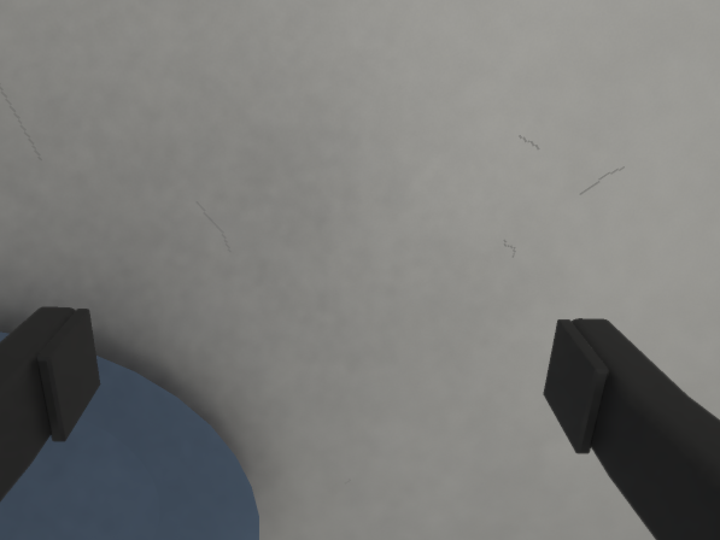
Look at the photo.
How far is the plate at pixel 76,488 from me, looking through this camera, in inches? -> 10.7 in
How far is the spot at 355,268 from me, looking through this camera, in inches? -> 9.5 in
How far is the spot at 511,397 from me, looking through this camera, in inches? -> 11.2 in
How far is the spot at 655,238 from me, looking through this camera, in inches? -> 10.0 in
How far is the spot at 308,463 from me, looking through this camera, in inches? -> 11.3 in
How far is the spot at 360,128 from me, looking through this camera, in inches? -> 8.5 in
